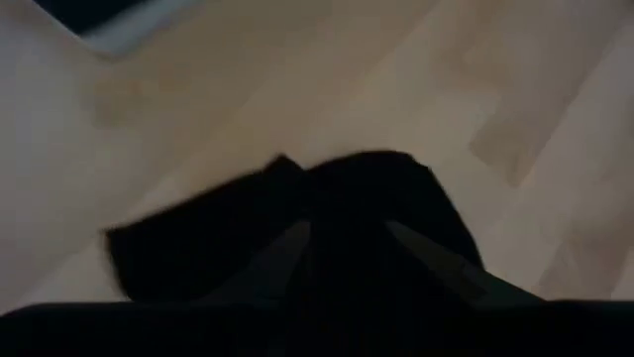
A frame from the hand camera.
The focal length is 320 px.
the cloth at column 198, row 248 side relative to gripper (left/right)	left
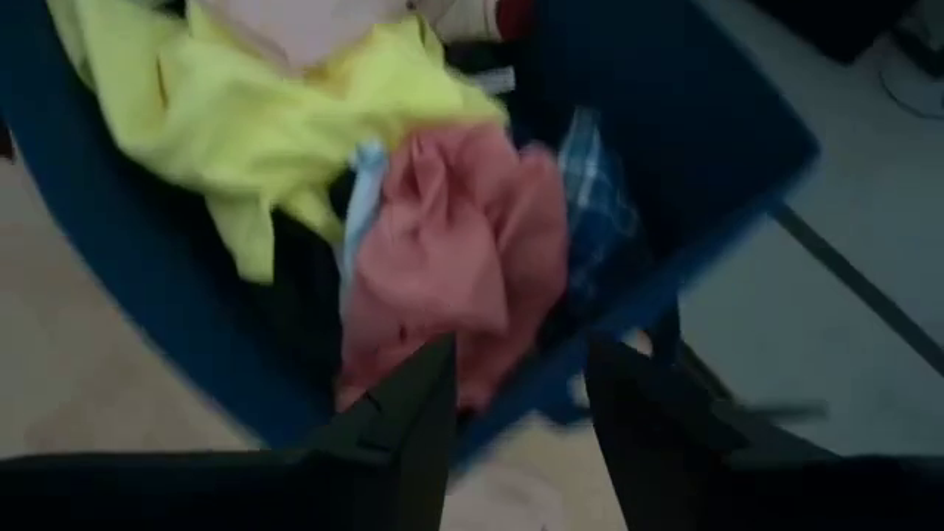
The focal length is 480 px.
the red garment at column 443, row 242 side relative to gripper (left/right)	left
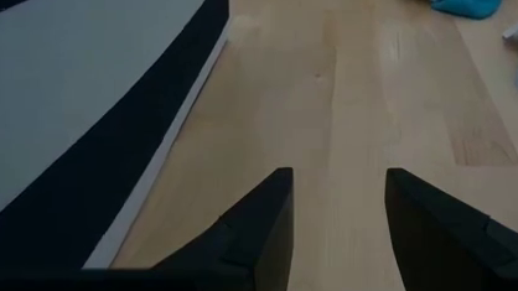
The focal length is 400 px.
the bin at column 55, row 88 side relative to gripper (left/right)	left
